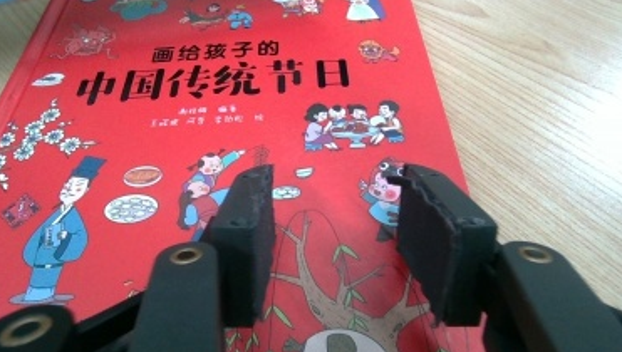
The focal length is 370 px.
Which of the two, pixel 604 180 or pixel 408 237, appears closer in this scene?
pixel 408 237

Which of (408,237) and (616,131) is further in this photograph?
(616,131)

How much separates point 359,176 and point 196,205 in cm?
5.4

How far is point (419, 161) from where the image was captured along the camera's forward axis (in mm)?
124

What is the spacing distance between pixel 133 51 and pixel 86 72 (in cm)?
2.1

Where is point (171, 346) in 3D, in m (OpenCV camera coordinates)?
(-0.018, 0.022, 0.046)

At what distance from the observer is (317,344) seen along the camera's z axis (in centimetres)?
9.6

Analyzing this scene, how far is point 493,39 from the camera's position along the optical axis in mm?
168

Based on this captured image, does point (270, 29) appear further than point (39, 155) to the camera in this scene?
Yes

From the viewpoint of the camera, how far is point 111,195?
0.395 ft

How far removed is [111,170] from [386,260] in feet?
0.32

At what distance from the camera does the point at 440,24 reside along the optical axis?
0.17 m

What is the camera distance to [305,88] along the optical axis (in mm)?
142

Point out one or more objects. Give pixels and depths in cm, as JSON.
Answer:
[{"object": "red book", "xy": [207, 72], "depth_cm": 14.8}]

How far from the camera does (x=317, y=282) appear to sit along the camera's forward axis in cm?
10.4

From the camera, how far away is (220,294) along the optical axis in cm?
5.8

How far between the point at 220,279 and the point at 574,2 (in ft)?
0.70

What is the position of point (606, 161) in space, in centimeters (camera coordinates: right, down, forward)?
(10.9, -0.5, 13.4)
